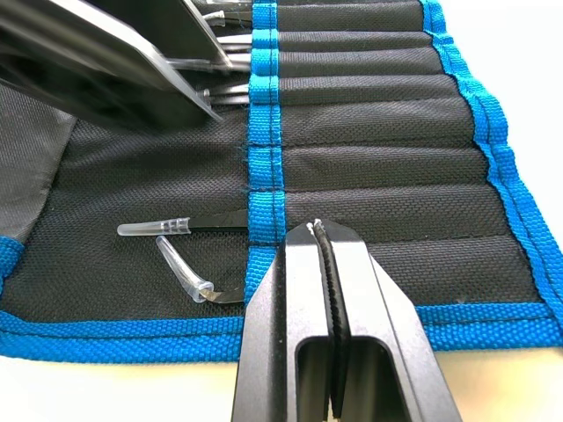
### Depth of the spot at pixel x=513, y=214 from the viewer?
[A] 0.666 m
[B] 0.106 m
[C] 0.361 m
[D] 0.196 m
[B] 0.106 m

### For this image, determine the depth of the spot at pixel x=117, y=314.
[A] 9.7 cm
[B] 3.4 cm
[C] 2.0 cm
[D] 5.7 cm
[A] 9.7 cm

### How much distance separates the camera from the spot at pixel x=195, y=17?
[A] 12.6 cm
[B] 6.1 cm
[A] 12.6 cm

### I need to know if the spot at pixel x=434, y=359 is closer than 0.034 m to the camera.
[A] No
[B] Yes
[A] No

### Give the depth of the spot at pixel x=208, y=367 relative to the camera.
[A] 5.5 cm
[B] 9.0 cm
[B] 9.0 cm

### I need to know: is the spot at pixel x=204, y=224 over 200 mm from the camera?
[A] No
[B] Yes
[A] No

